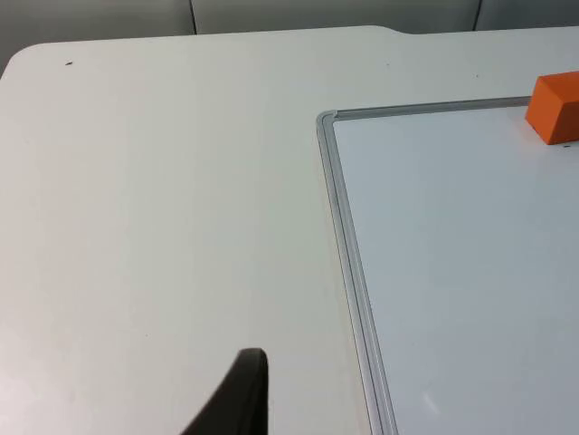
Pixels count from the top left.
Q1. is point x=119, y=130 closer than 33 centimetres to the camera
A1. Nope.

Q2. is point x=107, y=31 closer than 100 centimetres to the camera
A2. Yep.

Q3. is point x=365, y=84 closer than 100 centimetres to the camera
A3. Yep.

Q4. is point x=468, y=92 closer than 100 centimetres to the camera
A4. Yep.

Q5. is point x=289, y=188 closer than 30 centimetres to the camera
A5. Nope.

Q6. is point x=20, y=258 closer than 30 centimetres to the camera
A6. Nope.

